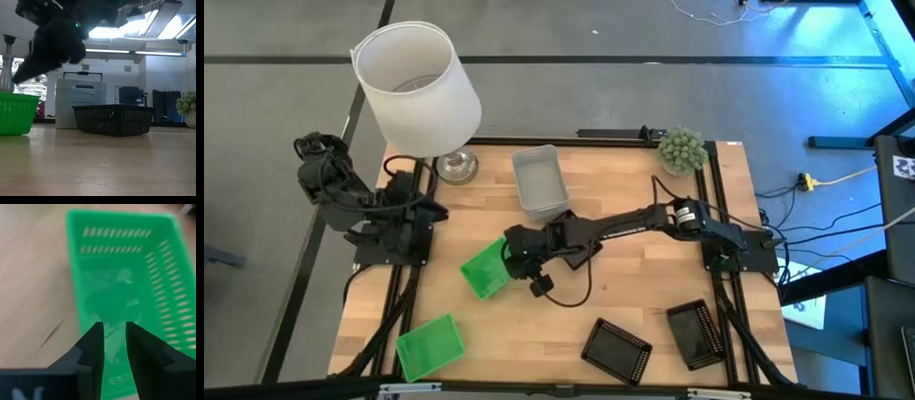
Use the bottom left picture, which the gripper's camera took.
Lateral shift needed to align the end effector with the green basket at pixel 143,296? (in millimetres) 41 mm to the right.
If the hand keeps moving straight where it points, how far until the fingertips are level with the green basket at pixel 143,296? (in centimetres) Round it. 10 cm.
